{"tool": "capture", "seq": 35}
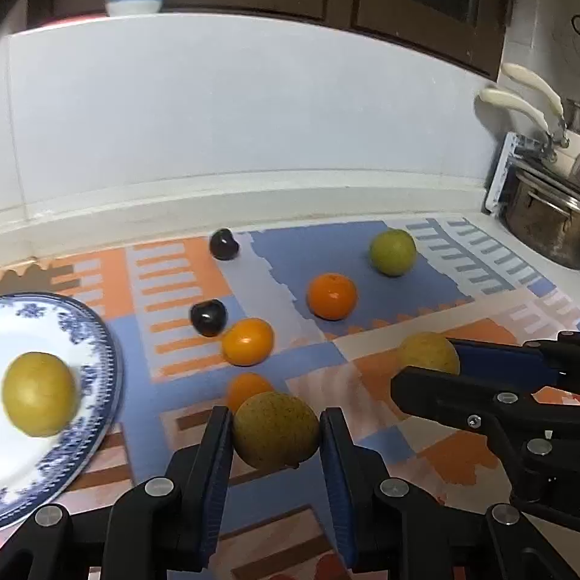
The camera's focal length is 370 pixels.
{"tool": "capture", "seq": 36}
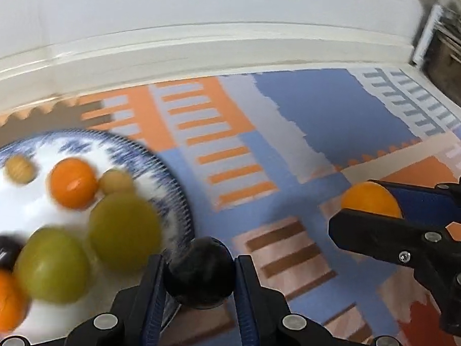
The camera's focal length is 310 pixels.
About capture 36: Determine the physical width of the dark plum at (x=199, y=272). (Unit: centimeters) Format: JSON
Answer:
{"estimate_cm": 2.7}
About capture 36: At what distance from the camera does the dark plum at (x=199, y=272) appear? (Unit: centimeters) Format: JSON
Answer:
{"estimate_cm": 10.7}
